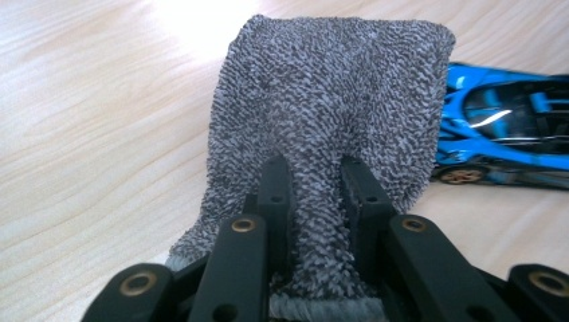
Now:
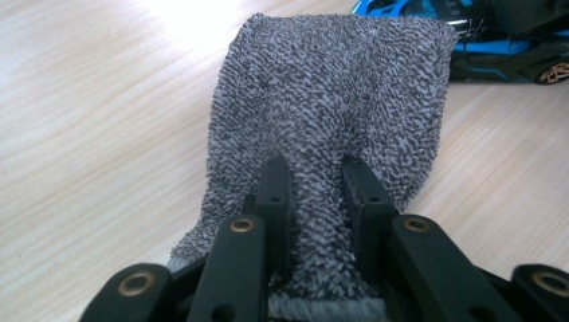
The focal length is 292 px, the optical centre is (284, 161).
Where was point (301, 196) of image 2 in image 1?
moved
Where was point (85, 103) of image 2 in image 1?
[102, 180]
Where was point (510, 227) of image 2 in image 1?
out of view
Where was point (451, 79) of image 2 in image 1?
[510, 183]
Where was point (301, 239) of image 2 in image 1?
moved
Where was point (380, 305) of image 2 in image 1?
on the gripper
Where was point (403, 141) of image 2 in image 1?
moved
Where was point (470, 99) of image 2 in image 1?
[530, 208]
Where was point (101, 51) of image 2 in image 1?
[122, 113]
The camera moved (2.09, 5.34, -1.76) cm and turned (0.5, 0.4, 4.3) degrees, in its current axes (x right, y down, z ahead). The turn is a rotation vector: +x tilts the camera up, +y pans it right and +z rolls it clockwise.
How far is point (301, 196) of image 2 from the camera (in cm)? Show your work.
In image 1: it moved, so can't triangulate
Estimated depth ≈ 9.2 cm
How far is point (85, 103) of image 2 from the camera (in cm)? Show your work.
In image 1: (102, 180)
Lens distortion: small
With the camera's turn undone = (102, 180) rotated by (-0.5, -0.4, -4.3) degrees = (101, 196)
Shift in y = 196 − 103 = 93 px
Pixels from centre = 196 − 161 = 35 px
Depth = (focal length × move down − pixels from centre × move ahead) ÷ shift = (292 × 5.34 − 35 × (-1.76)) ÷ 93 = (1559.28 − (-61.6)) ÷ 93 = 1620.88 ÷ 93 = 17.4 cm
